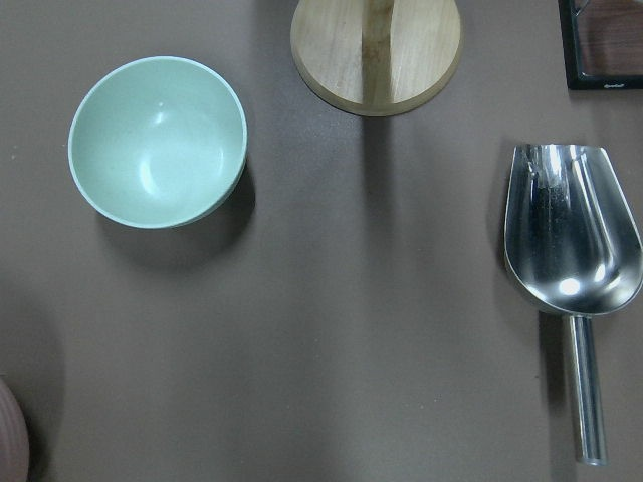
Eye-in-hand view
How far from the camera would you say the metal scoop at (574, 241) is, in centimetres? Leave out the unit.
34.9

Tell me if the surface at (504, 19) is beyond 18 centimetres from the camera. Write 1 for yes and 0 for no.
1

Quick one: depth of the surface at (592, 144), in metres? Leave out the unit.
0.386

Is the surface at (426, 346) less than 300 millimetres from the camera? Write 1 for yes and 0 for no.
0

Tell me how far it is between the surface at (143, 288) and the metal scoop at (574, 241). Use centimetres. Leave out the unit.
34.0

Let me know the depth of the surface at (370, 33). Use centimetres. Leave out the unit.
39.2

